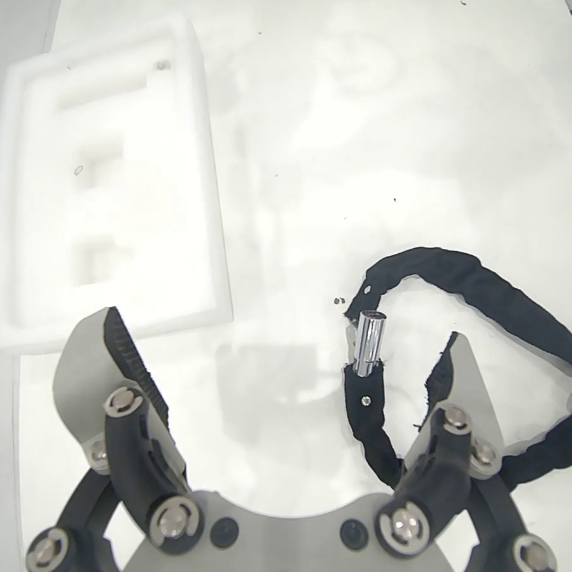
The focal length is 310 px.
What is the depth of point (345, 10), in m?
0.308
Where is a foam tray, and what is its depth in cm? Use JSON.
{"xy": [106, 188], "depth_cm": 26.4}
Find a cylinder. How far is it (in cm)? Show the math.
Location: (369, 343)
Opposite edges: (361, 376), (373, 310)
Span in the image = sqrt((373 - 361)^2 + (376 - 310)^2) = 67 px
Actual span: about 5.0 cm
Depth = focal length * actual span / span in the image = 310 * 5.0 / 67 = 23.1 cm
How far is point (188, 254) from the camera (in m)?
0.239
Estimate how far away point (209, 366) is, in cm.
26.5
